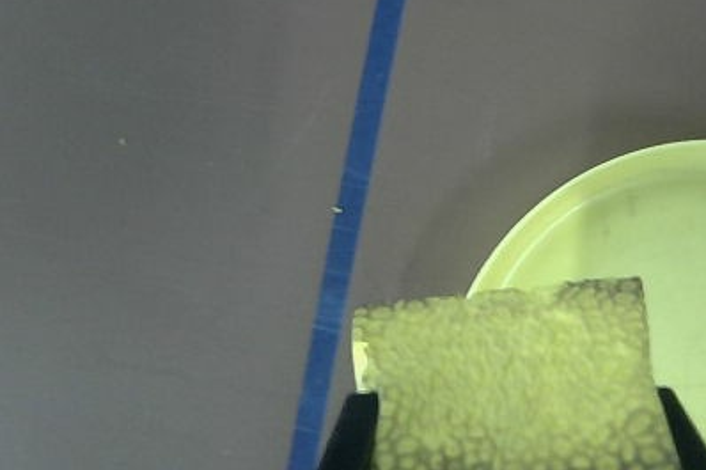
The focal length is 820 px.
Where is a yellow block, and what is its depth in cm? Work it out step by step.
Location: (509, 405)
Endpoints: (372, 430), (665, 416)
Apparent span = √((665 − 372)² + (430 − 416)²) = 293 px
Actual span ≈ 5.0 cm
Distance from the camera = focal length × actual span / apparent span = 820 × 5.0 / 293 = 14.0 cm
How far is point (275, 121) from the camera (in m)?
0.295
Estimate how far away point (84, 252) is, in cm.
29.3
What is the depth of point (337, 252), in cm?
29.8
